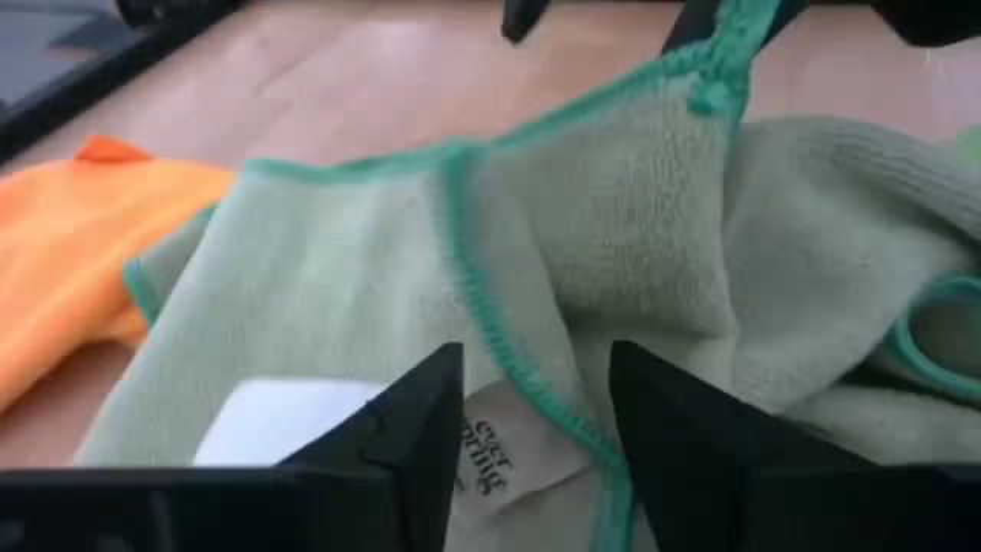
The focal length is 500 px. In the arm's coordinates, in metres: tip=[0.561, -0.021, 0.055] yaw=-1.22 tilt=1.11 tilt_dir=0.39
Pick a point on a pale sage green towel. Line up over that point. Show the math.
Pale sage green towel: pixel (353, 307)
Where the gripper would land: (541, 381)
Gap right in the image: about -0.051 m
Gap up in the image: about 0.030 m
Image right, in the arm's axes = (cos(yaw), sin(yaw)) = (cos(-1.22), sin(-1.22)) = (0.344, -0.939)
Image up, in the arm's axes = (-sin(yaw), cos(yaw)) = (0.939, 0.344)
Move = gap right * image right + gap up * image up = -0.051 * (0.344, -0.939) + 0.030 * (0.939, 0.344) = (0.011, 0.058) m
Target = tip + move = (0.561, -0.021) + (0.011, 0.058) = (0.572, 0.037) m
Length of the move = sqrt(0.011^2 + 0.058^2) = 0.059 m
Lined up before the move (within 0.02 m)? 0.059 >= 0.02, so no
